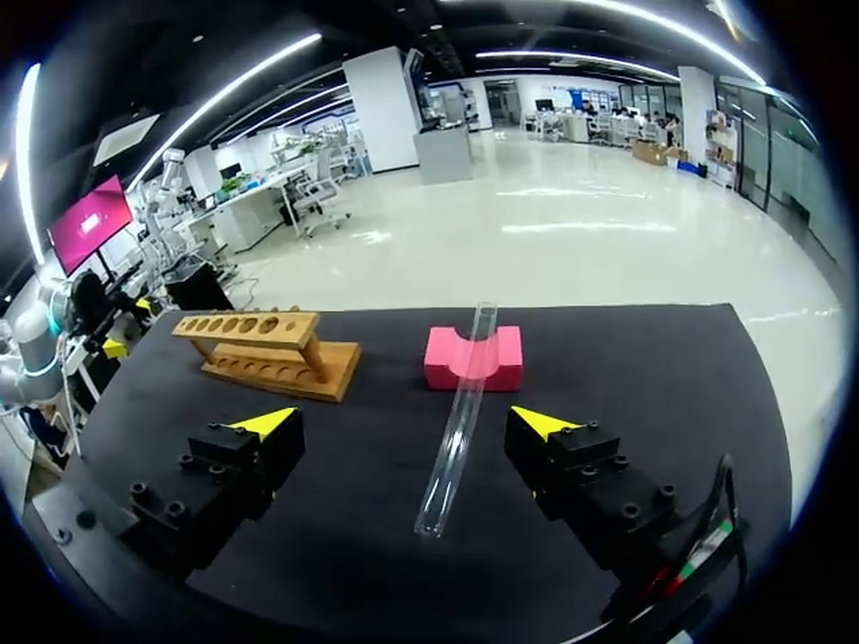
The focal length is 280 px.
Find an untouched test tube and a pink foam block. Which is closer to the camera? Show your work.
Untouched test tube: at (451, 456), depth: about 19.2 cm
Pink foam block: at (448, 352), depth: about 23.3 cm
Comparison: 19.2 < 23.3
Answer: untouched test tube
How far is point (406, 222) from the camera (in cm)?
266.9
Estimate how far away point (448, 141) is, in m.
3.11
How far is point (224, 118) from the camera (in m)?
3.76
